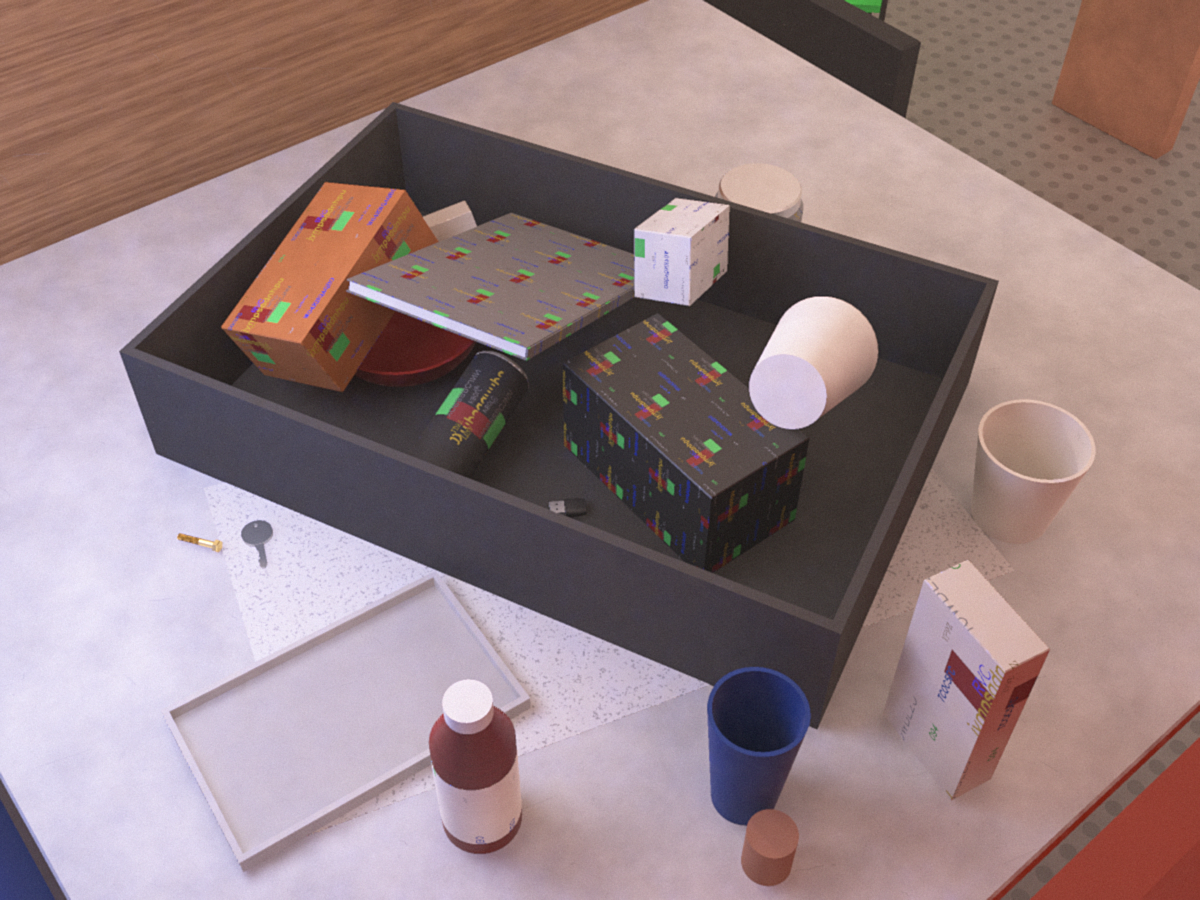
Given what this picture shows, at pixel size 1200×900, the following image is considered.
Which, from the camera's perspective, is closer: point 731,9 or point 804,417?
point 804,417

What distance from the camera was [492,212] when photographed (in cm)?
130.2

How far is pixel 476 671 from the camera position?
96.7 centimetres

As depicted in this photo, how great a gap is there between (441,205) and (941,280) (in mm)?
513

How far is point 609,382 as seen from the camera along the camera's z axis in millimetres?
1035

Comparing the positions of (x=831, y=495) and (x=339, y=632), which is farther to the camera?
(x=831, y=495)

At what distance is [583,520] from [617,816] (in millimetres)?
261

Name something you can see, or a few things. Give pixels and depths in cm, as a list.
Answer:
- book (505, 284): 107.4 cm
- bolt (201, 542): 104.3 cm

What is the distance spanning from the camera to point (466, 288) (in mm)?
1054

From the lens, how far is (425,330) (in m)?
1.216

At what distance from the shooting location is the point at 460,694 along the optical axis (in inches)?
30.97

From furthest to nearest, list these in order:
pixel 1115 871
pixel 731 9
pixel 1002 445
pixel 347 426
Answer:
pixel 731 9, pixel 347 426, pixel 1002 445, pixel 1115 871

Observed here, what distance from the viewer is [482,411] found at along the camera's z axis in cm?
106.1

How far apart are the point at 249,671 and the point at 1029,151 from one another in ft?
6.982

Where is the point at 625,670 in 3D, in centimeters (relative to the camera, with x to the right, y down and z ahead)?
(1.9, 16.4, 97.1)

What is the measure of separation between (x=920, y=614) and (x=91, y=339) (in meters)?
0.803

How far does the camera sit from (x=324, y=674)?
964 millimetres

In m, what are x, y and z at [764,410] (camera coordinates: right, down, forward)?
(0.127, -0.030, 1.003)
